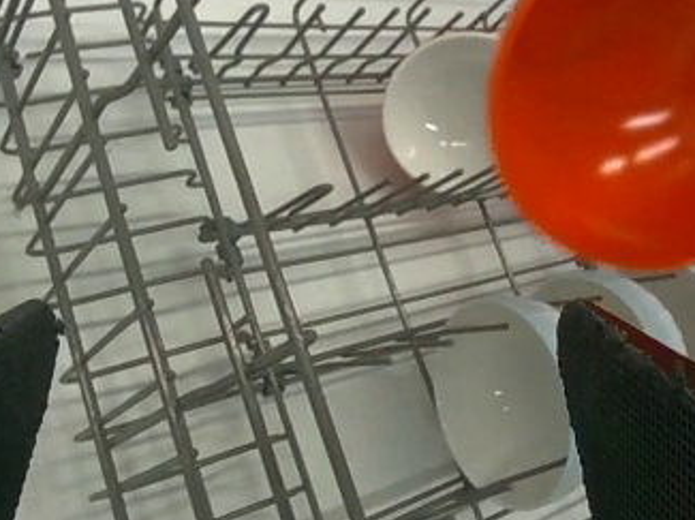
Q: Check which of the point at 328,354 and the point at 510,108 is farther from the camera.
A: The point at 328,354.
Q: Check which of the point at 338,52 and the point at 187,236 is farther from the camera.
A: The point at 338,52.
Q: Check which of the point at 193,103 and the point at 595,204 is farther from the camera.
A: The point at 193,103.
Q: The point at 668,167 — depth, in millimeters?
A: About 284 mm.
